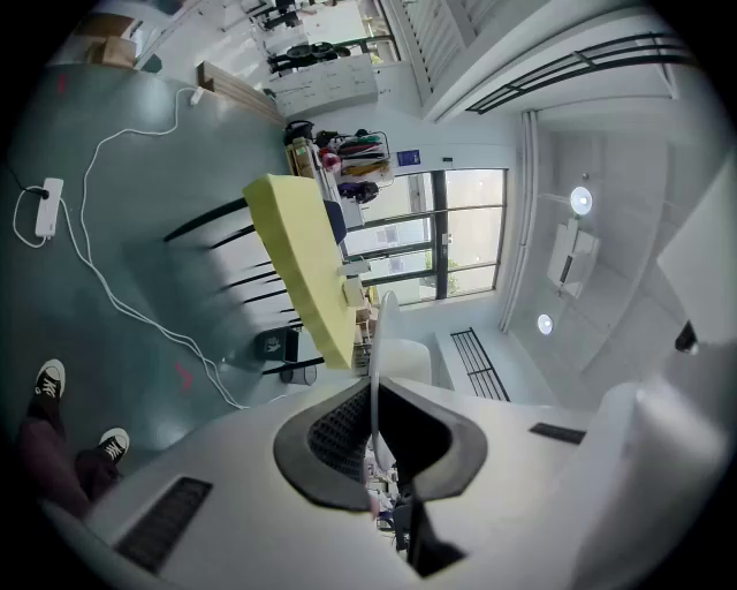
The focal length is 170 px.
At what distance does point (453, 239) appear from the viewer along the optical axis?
13.687ft

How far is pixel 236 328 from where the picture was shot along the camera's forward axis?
3.410ft

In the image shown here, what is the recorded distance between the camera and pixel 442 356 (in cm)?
490.4

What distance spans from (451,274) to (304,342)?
4324 millimetres

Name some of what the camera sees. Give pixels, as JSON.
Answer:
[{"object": "plate", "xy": [378, 347]}]

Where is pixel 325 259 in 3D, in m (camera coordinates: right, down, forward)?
(-0.275, -0.207, 1.026)

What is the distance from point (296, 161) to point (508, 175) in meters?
4.698

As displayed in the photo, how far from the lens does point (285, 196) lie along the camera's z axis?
626 mm

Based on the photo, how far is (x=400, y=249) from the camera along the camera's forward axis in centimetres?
436.6

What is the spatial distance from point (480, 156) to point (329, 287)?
4.375 meters

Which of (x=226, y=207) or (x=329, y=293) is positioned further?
(x=329, y=293)

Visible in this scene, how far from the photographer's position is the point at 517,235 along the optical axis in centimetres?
365.3

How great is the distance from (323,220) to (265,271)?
799mm

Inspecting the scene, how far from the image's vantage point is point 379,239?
422.9 cm

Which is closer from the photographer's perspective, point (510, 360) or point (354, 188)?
point (354, 188)

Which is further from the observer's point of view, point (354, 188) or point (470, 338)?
point (470, 338)

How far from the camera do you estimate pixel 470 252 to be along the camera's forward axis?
14.371ft

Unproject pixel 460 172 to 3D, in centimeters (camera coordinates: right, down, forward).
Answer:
(204.2, -278.8, 324.6)
